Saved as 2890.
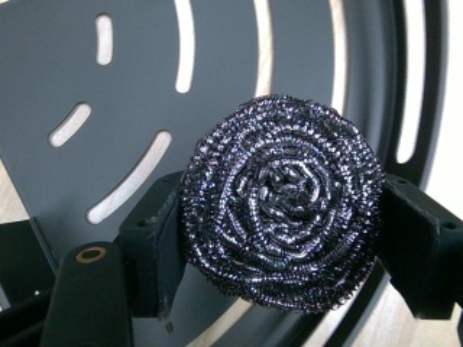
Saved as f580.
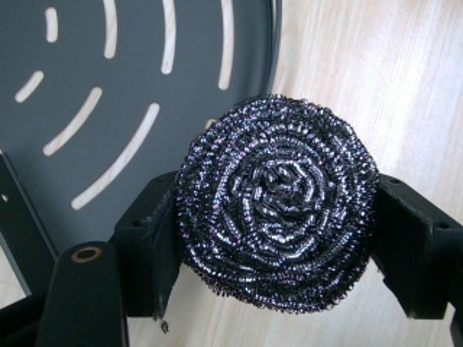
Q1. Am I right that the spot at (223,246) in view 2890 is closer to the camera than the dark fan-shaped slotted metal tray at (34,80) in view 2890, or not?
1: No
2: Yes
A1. 2

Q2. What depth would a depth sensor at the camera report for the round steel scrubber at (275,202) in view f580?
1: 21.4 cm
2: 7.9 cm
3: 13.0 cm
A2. 2

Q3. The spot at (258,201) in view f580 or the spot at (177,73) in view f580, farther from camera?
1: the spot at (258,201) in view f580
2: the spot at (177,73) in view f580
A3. 2

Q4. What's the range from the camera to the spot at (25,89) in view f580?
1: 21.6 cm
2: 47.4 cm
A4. 1

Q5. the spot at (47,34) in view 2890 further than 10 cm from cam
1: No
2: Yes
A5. 2

